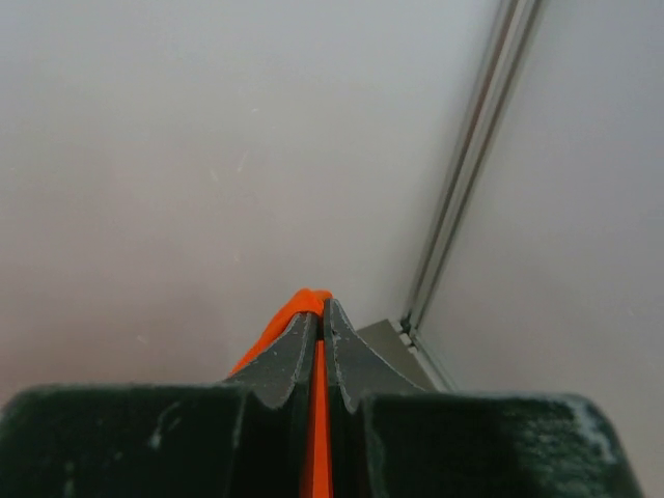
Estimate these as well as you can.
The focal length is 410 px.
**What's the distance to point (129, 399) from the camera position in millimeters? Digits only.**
33

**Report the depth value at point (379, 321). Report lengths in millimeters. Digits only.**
737

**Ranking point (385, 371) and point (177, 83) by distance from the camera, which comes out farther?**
point (177, 83)

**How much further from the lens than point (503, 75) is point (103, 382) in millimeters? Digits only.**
82

